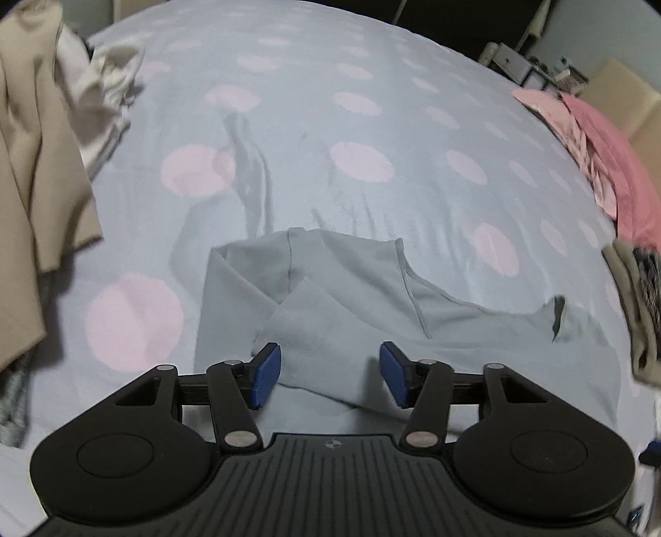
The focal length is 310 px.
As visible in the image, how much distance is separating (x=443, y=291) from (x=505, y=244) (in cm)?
14.0

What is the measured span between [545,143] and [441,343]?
0.80 m

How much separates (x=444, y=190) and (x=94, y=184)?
1.202 ft

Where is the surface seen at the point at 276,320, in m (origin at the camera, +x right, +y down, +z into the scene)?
(-0.035, 0.024, 0.183)

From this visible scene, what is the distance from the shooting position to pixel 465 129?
46.8 cm

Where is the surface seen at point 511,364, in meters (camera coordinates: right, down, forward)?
(0.156, 0.074, 0.236)

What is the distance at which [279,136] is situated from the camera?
29.9 centimetres

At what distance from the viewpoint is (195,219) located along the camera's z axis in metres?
0.22

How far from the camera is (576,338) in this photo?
0.29m

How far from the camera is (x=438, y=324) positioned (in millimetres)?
235

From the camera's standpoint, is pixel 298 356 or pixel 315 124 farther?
pixel 315 124

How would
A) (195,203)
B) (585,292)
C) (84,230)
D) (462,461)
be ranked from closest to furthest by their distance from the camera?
(462,461) < (84,230) < (195,203) < (585,292)

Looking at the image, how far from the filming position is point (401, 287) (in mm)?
231

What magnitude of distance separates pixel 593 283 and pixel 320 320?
45.9 cm

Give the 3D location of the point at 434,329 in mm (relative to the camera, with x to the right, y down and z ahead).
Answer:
(78, 39, 232)

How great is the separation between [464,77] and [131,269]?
944 mm

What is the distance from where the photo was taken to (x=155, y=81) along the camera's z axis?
0.31m

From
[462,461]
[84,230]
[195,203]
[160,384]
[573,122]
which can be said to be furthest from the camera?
[573,122]

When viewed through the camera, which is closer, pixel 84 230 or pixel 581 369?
pixel 84 230

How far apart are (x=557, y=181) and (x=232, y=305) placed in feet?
2.24

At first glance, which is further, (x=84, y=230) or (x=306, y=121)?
(x=306, y=121)

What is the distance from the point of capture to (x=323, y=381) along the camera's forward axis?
18.0 centimetres

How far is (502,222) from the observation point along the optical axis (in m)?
0.34
